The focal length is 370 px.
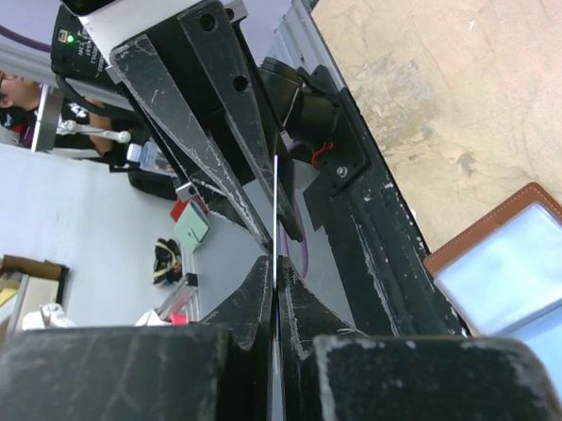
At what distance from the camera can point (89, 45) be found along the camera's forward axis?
0.765 ft

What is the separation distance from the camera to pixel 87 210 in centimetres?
262.7

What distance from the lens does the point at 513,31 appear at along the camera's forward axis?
1.021ft

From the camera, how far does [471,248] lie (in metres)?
0.268

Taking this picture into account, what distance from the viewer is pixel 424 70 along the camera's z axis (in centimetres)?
38.3

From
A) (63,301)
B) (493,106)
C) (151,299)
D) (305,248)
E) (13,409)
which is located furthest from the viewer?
(151,299)

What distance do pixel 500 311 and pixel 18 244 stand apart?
269.0 cm

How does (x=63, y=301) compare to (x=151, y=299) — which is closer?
(x=63, y=301)

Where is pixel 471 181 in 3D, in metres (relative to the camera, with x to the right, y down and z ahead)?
(0.165, -0.025, 0.319)

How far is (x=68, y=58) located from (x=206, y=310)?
1.867 ft

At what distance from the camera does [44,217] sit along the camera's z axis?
8.021 ft

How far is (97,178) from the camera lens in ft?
9.208

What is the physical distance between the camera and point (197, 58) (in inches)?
6.92

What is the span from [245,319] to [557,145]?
0.949 ft

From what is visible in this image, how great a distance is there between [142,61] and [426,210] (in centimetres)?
28.0

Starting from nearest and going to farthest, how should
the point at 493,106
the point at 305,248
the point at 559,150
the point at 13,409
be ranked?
1. the point at 13,409
2. the point at 559,150
3. the point at 493,106
4. the point at 305,248

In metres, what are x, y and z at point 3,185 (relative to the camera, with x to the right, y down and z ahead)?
(-1.828, -0.167, 2.410)

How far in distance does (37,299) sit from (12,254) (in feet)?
1.137

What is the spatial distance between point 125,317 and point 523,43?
99.95 inches

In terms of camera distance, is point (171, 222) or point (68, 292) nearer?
point (68, 292)

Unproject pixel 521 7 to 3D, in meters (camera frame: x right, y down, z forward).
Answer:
(0.200, -0.169, 0.309)

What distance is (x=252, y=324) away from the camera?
7.8cm

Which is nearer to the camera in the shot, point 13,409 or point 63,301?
point 13,409
